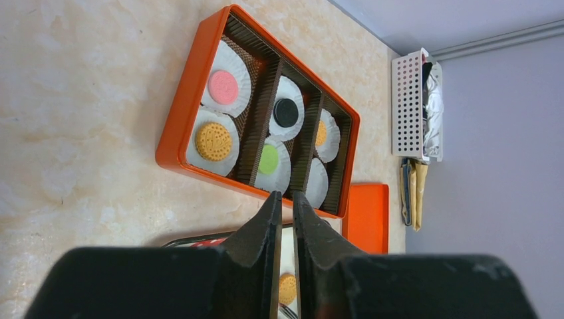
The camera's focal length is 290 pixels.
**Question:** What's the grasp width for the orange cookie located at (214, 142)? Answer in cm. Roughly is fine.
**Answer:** About 5 centimetres.

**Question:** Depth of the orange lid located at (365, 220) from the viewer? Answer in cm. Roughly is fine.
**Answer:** About 68 centimetres.

